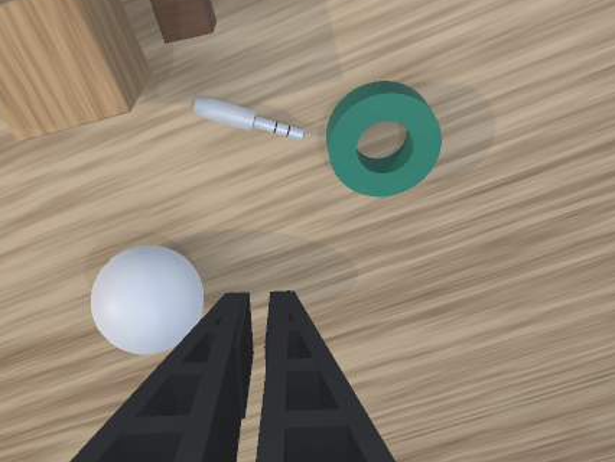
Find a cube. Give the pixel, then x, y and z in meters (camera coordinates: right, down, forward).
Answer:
[54, 52], at (-0.106, -0.074, 0.224)

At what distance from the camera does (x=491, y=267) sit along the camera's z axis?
37.5cm

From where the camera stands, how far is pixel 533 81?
0.982 feet

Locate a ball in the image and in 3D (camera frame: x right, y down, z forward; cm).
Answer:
(146, 299), at (-9.0, 3.8, 29.9)

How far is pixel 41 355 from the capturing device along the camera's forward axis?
1.315 feet

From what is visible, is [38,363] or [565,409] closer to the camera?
[38,363]

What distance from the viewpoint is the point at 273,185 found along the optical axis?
329mm

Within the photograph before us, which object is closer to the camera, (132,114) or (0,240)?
(132,114)

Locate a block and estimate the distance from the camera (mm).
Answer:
(182, 7), 246 mm

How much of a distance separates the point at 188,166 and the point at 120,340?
108 millimetres

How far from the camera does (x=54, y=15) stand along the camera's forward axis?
0.708 ft

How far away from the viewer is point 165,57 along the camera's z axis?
0.281m

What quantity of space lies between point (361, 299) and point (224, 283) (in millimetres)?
99

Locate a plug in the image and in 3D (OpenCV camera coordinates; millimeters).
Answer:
[243,117], at (-35, -62, 291)

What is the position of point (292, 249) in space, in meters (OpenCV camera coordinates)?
(-0.010, 0.012, 0.357)

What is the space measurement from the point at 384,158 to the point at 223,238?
0.382 feet

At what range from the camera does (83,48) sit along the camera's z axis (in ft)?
0.734

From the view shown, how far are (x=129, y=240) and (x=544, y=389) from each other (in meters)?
0.361

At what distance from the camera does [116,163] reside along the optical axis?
1.033 feet

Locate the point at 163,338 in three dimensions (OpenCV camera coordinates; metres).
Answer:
(-0.083, 0.062, 0.309)
